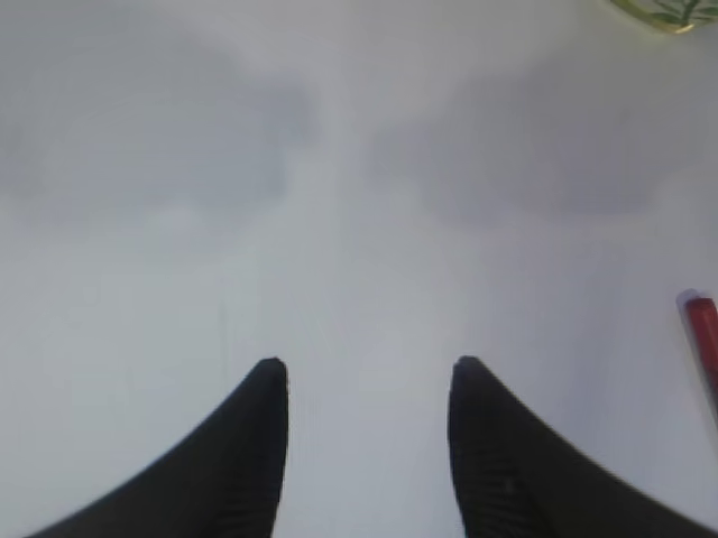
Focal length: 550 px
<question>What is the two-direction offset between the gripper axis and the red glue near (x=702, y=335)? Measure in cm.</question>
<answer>15.6 right, 5.6 down</answer>
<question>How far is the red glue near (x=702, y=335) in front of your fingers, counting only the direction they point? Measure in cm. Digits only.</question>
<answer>12.6</answer>
